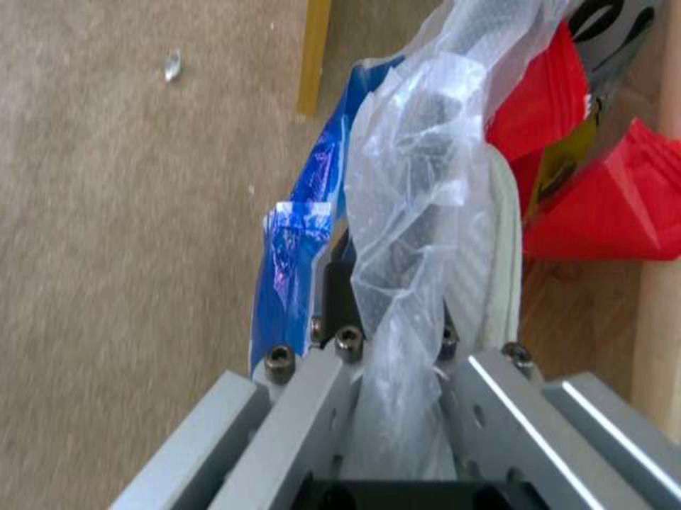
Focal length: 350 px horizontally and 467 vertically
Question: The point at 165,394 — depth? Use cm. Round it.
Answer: I'd estimate 33 cm.

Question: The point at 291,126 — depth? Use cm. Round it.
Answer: I'd estimate 46 cm.

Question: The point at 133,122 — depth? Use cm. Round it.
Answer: I'd estimate 42 cm.

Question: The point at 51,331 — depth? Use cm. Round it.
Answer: I'd estimate 33 cm.

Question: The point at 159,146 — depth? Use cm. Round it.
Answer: I'd estimate 41 cm.

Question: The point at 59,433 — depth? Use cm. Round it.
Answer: I'd estimate 31 cm.

